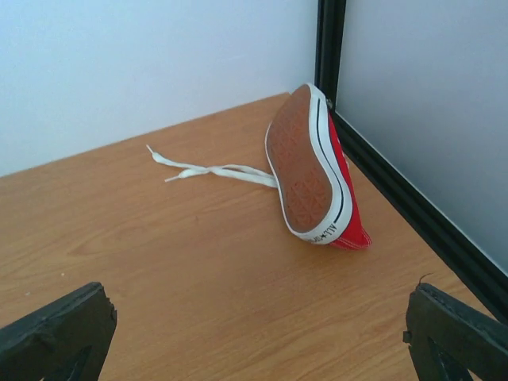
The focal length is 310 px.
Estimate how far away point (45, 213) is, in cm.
39.1
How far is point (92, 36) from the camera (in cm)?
38.2
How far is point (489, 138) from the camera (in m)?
0.30
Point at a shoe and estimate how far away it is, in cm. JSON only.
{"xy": [302, 144], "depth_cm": 33.8}
